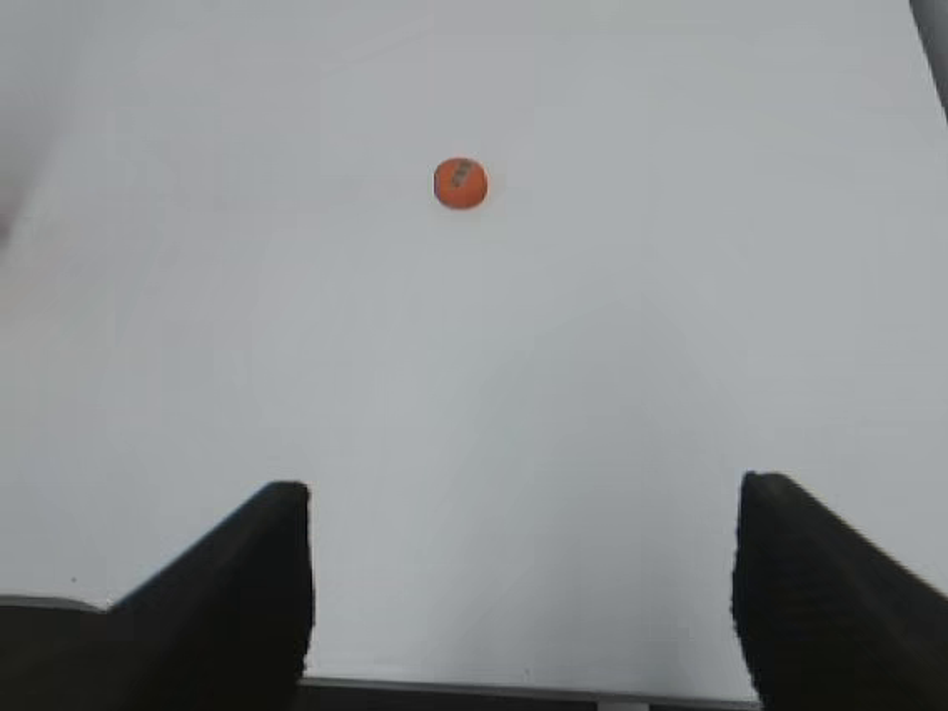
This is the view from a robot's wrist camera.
Is the cap at pixel (459,181) right of the gripper or left of it? Answer: left
How far does the TCP still need to travel forward to reach the level of the cap at pixel (459,181)? (Unit: m) Answer: 0.351
